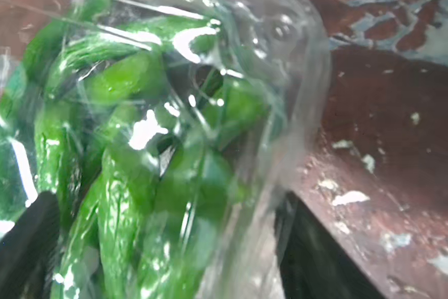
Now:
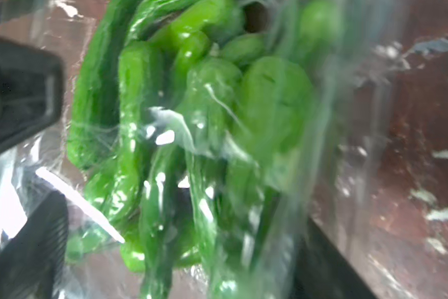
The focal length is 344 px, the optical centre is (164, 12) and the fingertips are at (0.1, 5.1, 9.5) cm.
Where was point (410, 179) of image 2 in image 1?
[316, 171]
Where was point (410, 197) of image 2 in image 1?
[317, 187]
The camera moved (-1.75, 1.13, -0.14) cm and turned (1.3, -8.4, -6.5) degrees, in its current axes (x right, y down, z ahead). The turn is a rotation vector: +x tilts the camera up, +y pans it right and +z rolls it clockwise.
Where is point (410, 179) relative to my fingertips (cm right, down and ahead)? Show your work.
In image 1: (316, 171)
Lens distortion: small
With the camera's turn undone = (316, 171) rotated by (-1.3, 8.4, 6.5) degrees = (361, 214)
Disparity in x = 361 − 410 = -49 px
Pixels from centre = 361 − 164 = 197 px
Depth = (focal length × move right − pixels from centre × move ahead) / disparity = (344 × (-1.75) − 197 × (-0.14)) / (-49) = (-602 − (-27.58)) / (-49) = -574.42 / (-49) = 11.7 cm
Right of the camera ≈ 8.4 cm
Down from the camera ≈ 5.3 cm
From the fingertips = (right, down, depth) − fingertips = (8.4, 5.3, 11.7) − (0.1, 5.1, 9.5) = (8.3, 0.2, 2.2) cm
Between the fingers? no
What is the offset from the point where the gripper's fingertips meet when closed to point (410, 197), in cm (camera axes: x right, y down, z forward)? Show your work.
In image 1: (317, 187)
Lens distortion: small
With the camera's turn undone = (317, 187) rotated by (-1.3, 8.4, 6.5) degrees = (360, 232)
Disparity in x = 360 − 410 = -50 px
Pixels from centre = 360 − 164 = 196 px
Depth = (focal length × move right − pixels from centre × move ahead) / disparity = (344 × (-1.75) − 196 × (-0.14)) / (-50) = (-602 − (-27.44)) / (-50) = -574.56 / (-50) = 11.5 cm
Right of the camera ≈ 8.2 cm
Down from the camera ≈ 5.8 cm
From the fingertips = (right, down, depth) − fingertips = (8.2, 5.8, 11.5) − (0.1, 5.1, 9.5) = (8.1, 0.7, 2.0) cm
Between the fingers? no
